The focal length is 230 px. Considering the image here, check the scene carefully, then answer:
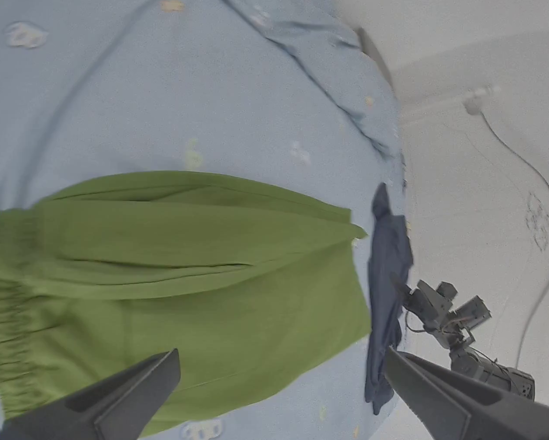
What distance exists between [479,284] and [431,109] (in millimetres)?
891

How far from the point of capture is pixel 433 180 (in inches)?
35.23

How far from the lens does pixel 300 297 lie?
28.4 cm

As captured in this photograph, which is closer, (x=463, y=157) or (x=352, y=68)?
(x=352, y=68)

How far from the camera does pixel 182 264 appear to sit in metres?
0.162

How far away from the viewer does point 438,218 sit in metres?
0.834

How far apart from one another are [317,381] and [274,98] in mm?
484

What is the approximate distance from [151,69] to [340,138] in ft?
1.401

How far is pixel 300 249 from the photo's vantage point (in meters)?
0.281

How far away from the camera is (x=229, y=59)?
29.6cm

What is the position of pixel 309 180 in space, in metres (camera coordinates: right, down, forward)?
(0.062, -0.070, 0.392)

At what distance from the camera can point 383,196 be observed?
0.659 m

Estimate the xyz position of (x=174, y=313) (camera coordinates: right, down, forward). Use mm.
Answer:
(-78, 71, 157)

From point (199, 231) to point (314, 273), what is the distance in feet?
0.648

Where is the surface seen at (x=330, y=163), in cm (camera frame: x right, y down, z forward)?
(11.7, -11.9, 46.0)

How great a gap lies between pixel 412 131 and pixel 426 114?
126 millimetres

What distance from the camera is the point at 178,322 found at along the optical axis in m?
0.157

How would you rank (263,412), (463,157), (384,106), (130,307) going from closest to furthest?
(130,307) → (263,412) → (384,106) → (463,157)

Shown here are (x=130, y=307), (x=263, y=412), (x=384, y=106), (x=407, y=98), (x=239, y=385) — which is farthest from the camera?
(x=407, y=98)

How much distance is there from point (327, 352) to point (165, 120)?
36.0 cm

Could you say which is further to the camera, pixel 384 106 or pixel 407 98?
pixel 407 98

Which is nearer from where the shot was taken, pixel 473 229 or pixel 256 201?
pixel 256 201

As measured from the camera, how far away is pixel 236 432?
201 millimetres
